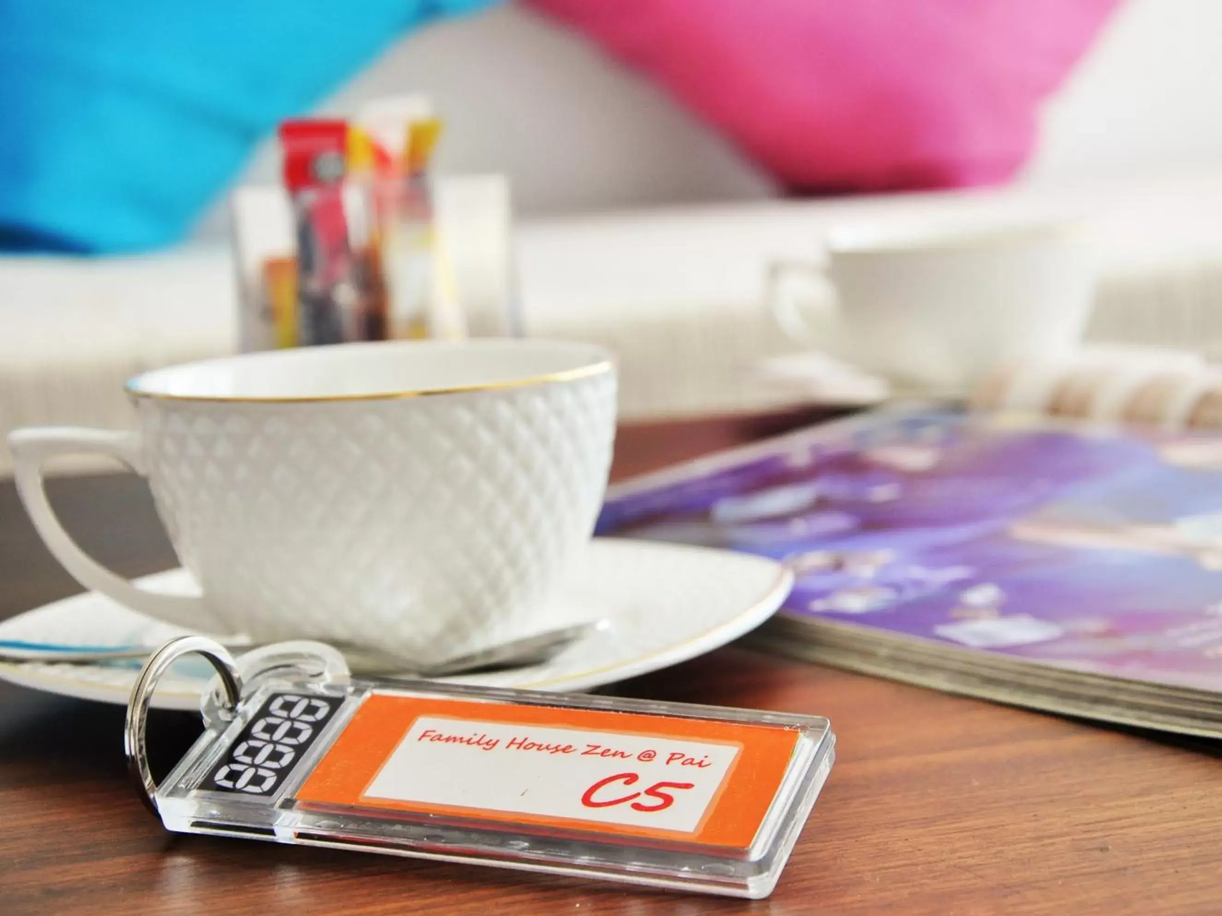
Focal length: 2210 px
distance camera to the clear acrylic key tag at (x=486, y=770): 0.332 meters
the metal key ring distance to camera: 0.337 meters
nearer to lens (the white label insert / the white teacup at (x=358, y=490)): the white label insert
